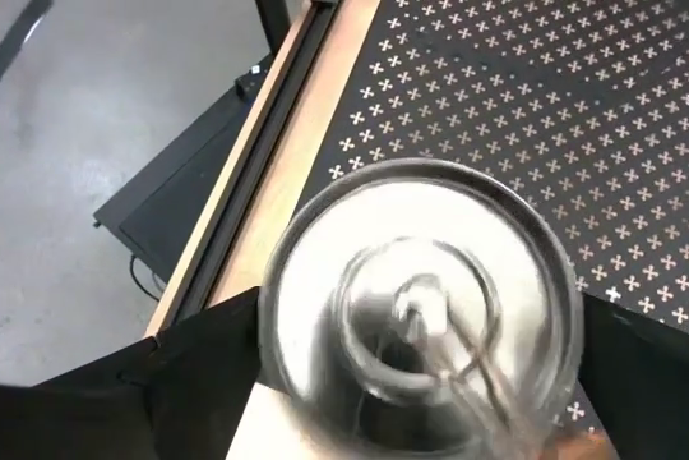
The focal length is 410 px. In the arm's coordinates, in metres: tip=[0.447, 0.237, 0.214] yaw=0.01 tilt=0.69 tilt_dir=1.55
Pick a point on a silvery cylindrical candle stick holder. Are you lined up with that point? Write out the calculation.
Silvery cylindrical candle stick holder: at (417, 300)
Where the gripper would land if lowered straight down: (413, 306)
Offset right in the image ≈ 0.000 m
Offset up in the image ≈ -0.001 m
Image right, in the arm's axes = (cos(yaw), sin(yaw)) = (cos(0.01), sin(0.01)) = (1.000, 0.010)
Image up, in the arm's axes = (-sin(yaw), cos(yaw)) = (-0.010, 1.000)
Move = offset right × image right + offset up × image up = 0.000 × (1.000, 0.010) + (-0.001) × (-0.010, 1.000) = (0.000, -0.001) m
New position = tip + move = (0.447, 0.237) + (0.000, -0.001) = (0.447, 0.236) m
Length of the move = √(0.000² + (-0.001)²) = 0.001 m
Lined up (within 0.02 m)? 0.001 < 0.02, so yes
